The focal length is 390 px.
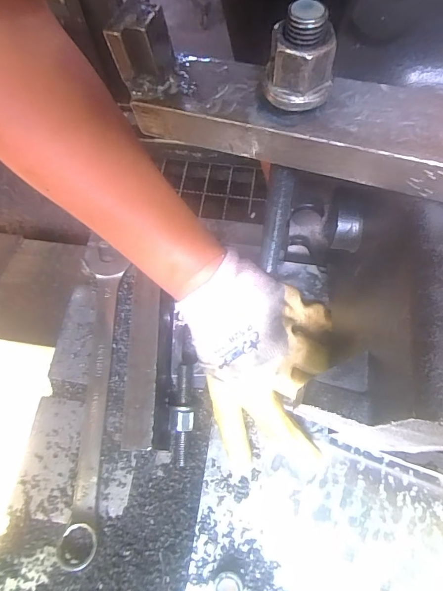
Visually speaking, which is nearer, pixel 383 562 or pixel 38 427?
pixel 383 562

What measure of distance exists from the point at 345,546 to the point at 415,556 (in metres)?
0.05

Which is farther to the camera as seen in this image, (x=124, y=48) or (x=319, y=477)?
(x=319, y=477)

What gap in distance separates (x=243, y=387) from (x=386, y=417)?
0.15 m

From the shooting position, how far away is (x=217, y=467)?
1.055ft

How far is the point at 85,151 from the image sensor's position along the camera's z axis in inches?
10.60

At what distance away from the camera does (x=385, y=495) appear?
31.1 cm

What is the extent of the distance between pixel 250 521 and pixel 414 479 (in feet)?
0.45

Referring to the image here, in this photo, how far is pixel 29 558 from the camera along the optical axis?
1.103 ft

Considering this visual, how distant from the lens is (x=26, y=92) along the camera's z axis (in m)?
0.25

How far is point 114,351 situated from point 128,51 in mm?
289

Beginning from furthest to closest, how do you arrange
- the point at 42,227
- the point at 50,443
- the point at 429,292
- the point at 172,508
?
1. the point at 42,227
2. the point at 50,443
3. the point at 172,508
4. the point at 429,292

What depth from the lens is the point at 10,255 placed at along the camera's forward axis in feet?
2.92

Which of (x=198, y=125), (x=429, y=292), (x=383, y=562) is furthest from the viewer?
(x=383, y=562)

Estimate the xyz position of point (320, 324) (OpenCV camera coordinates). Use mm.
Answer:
(85, 25, 335)

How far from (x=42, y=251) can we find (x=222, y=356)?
29.13 inches

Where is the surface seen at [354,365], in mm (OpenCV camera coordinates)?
(73, 38, 212)

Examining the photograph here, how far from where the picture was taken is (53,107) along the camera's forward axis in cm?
25.5

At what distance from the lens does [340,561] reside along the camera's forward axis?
293 millimetres

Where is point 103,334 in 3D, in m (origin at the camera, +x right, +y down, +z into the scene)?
(-0.124, 0.041, 0.407)

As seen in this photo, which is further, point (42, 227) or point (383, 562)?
point (42, 227)

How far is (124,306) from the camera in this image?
1.391 feet

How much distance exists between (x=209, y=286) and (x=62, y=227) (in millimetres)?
1194
